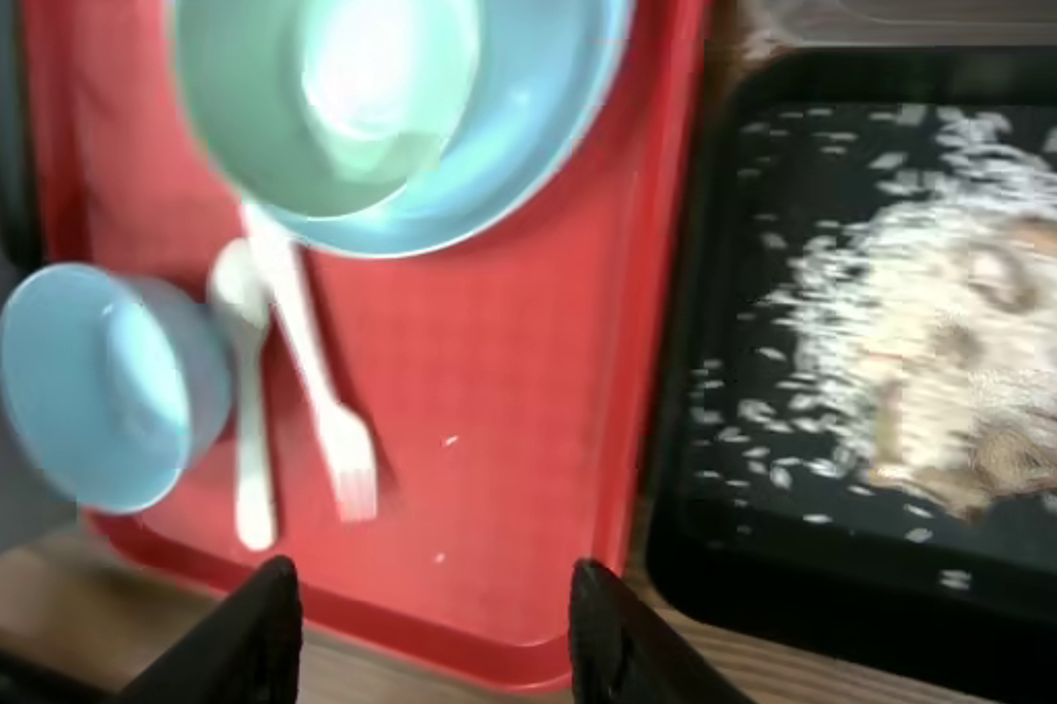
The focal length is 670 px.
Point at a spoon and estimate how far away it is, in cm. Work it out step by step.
Position in the image: (236, 290)
Edges: (230, 243), (269, 546)
Span in the image = √((269 − 230)² + (546 − 243)²) = 305 px
Physical span ≈ 15.3 cm
Distance from the camera = focal length × physical span ÷ span in the image = 670 × 15.3 ÷ 305 = 33.6 cm
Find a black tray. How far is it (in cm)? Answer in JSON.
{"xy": [826, 589], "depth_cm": 24.4}
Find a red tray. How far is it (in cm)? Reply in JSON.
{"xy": [492, 333], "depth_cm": 27.5}
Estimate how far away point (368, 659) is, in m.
0.344
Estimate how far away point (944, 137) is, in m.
0.205
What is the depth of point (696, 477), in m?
0.258
